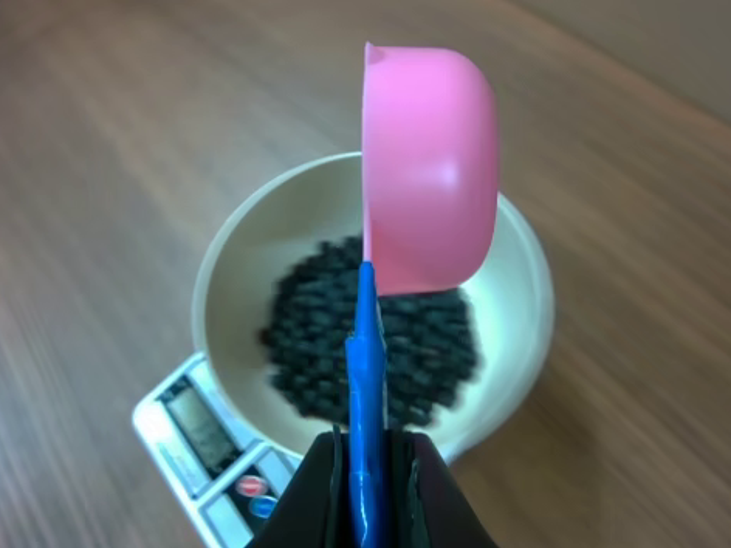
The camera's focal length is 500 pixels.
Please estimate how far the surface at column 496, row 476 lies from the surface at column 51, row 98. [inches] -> Around 20.3 inches
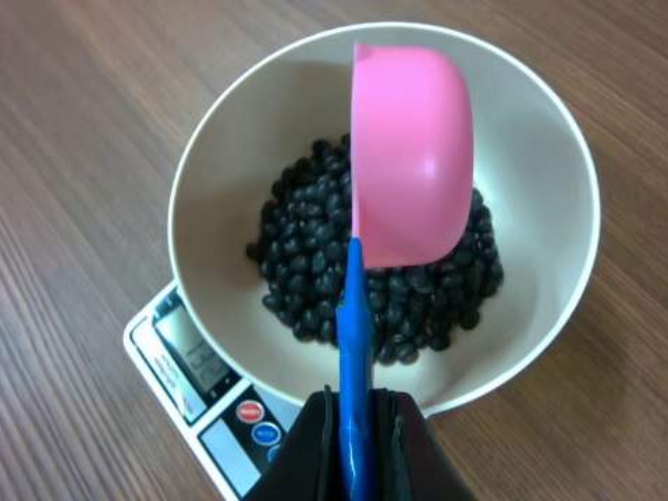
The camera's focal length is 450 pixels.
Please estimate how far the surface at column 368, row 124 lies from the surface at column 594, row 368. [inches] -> Around 7.7 inches
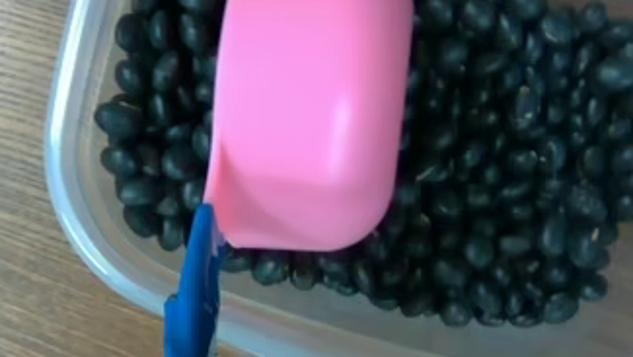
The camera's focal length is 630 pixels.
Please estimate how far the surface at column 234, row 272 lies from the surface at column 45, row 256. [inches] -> Around 3.2 inches
